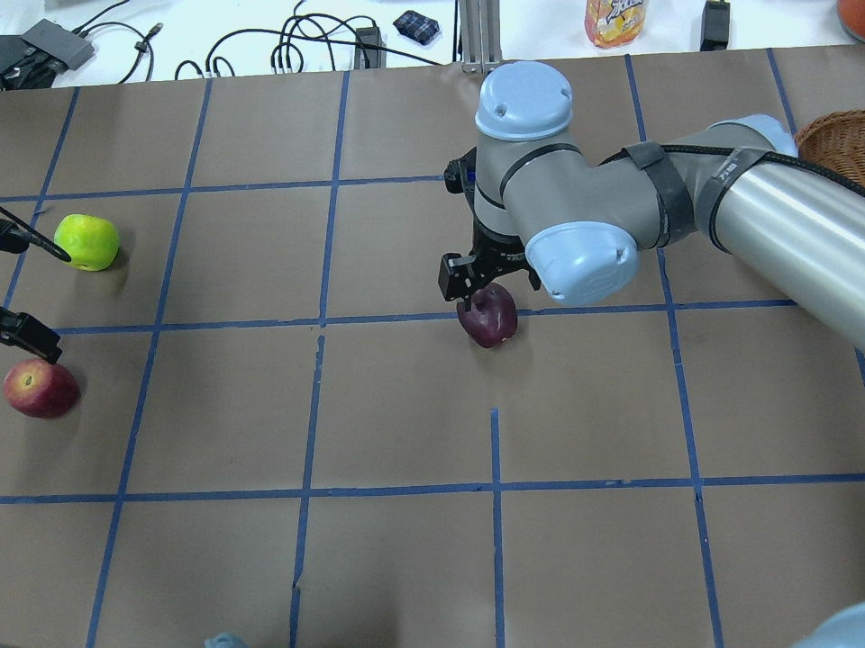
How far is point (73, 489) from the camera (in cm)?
81.0
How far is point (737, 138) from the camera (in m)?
0.479
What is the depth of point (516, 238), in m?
0.628
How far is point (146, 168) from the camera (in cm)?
103.5
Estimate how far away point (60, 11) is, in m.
1.309
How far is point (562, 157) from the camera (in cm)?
48.7
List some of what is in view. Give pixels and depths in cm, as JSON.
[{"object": "orange snack bag", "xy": [607, 22], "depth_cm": 114.4}, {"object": "black power adapter", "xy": [370, 49], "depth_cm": 117.2}, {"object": "dark blue pouch", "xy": [418, 28], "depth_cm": 120.9}]
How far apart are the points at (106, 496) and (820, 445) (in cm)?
90.6
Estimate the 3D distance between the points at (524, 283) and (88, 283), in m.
0.653
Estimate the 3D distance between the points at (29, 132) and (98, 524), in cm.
71.4
